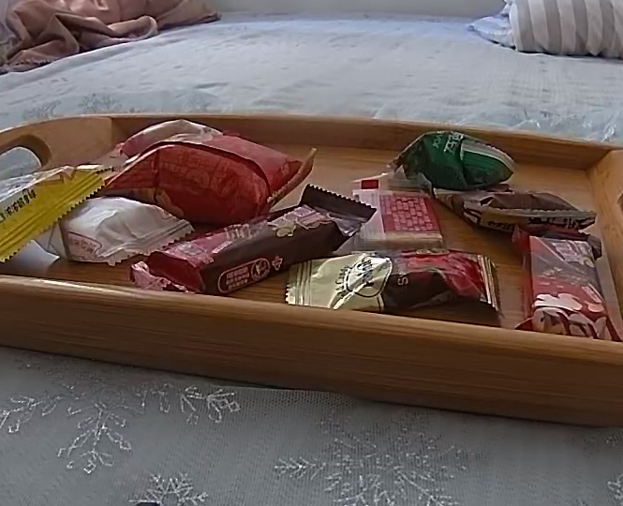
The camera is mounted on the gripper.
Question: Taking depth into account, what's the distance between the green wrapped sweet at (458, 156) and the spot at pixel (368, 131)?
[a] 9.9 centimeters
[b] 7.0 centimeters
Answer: [a]

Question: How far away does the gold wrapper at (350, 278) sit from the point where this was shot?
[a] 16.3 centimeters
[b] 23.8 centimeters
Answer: [b]

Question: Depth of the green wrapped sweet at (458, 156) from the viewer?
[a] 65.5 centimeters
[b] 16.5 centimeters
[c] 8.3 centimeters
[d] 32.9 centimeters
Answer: [d]

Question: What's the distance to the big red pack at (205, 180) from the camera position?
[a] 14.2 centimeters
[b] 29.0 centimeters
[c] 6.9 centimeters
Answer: [b]

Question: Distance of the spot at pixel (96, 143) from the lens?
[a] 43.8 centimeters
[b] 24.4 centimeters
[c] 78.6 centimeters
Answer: [a]

